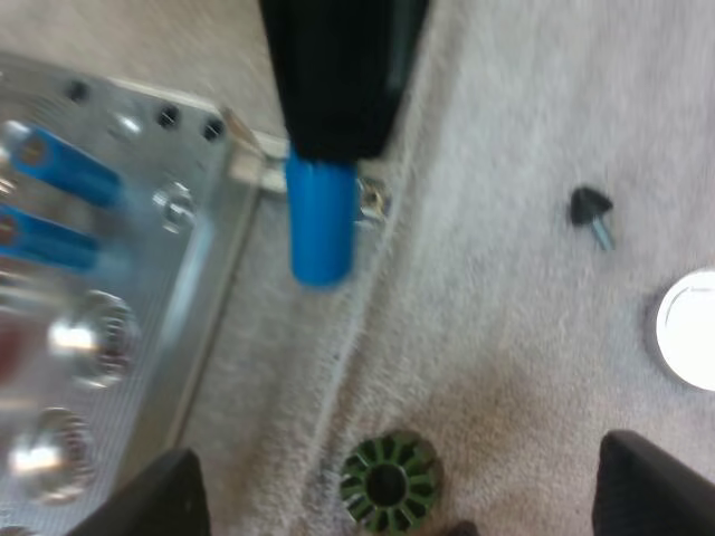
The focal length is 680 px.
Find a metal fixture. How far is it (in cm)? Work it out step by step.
Pixel: (391, 480)
Endpoints: (341, 493), (437, 476)
Apparent size = √((437 − 341)² + (493 − 476)²) = 97 px
Real size ≈ 4.1 cm
Distance = focal length × real size ÷ apparent size = 680 × 4.1 ÷ 97 = 28.7 cm
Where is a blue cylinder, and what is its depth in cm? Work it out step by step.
Pixel: (43, 156)
Endpoints: (59, 187), (78, 150)
Apparent size = √((78 − 59)² + (187 − 150)²) = 42 px
Real size ≈ 1.6 cm
Distance = focal length × real size ÷ apparent size = 680 × 1.6 ÷ 42 = 25.9 cm
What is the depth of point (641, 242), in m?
0.31
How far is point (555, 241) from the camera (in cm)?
32.0
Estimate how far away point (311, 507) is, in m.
0.33
